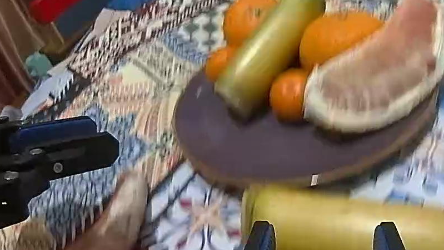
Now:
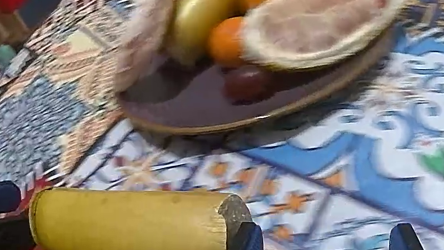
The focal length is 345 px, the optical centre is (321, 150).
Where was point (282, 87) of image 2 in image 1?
[339, 145]
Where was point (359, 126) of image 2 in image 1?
[408, 187]
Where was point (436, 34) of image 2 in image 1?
out of view
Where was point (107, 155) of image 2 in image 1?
[173, 197]
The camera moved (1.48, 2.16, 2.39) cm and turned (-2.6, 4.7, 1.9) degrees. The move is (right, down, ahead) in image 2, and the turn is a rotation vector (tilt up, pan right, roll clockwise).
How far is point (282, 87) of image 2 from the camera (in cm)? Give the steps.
Match in image 1: (339, 145)
Lens distortion: small
Without the rotation = (339, 145) rotated by (2.6, -4.7, -1.9) degrees = (310, 129)
Disparity in y = 129 − 87 = 42 px
Pixels from centre = 129 − 150 = -21 px
Depth = (focal length × move down − pixels from centre × move ahead) ÷ disparity = (345 × 2.16 − (-21) × 2.39) ÷ 42 = (745.2 − (-50.19)) ÷ 42 = 795.39 ÷ 42 = 18.9 cm
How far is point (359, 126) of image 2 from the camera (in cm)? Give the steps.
Match in image 1: (408, 187)
Lens distortion: small
Without the rotation = (408, 187) rotated by (2.6, -4.7, -1.9) degrees = (379, 168)
Disparity in y = 168 − 126 = 42 px
Pixels from centre = 168 − 150 = 18 px
Depth = (focal length × move down − pixels from centre × move ahead) ÷ disparity = (345 × 2.16 − 18 × 2.39) ÷ 42 = (745.2 − 43.02) ÷ 42 = 702.18 ÷ 42 = 16.7 cm
